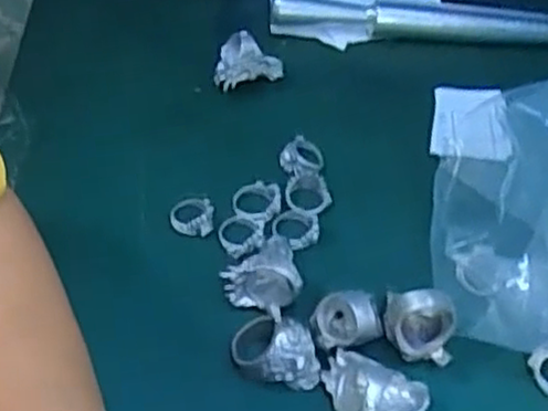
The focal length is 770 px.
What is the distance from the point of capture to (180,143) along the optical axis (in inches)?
16.73

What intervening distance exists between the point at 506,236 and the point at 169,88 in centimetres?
20.1

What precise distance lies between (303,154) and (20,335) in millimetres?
199

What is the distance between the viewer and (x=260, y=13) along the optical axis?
1.562ft

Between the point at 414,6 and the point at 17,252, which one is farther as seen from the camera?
the point at 414,6

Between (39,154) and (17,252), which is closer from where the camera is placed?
(17,252)

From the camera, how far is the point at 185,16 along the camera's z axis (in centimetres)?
49.0

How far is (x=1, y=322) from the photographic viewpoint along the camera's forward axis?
0.261m

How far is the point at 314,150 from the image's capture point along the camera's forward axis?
1.382ft

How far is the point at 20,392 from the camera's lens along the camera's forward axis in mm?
245

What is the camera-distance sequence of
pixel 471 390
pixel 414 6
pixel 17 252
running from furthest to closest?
pixel 414 6 → pixel 471 390 → pixel 17 252

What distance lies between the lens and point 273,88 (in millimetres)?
454

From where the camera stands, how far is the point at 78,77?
0.455 meters

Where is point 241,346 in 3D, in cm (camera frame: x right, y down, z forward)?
(-1.6, 6.1, 34.3)

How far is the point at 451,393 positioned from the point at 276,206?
115mm

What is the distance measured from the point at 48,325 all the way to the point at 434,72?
290 mm

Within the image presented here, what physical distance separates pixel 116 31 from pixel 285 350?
256 mm

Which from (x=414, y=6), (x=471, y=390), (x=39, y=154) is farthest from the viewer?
(x=414, y=6)

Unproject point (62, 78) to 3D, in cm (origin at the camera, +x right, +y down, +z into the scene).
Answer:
(-12.9, -7.7, 45.3)

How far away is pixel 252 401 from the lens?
1.097 feet

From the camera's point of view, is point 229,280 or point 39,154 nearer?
point 229,280

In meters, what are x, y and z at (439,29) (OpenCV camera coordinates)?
(0.094, -0.105, 0.480)

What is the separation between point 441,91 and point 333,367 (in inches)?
7.55
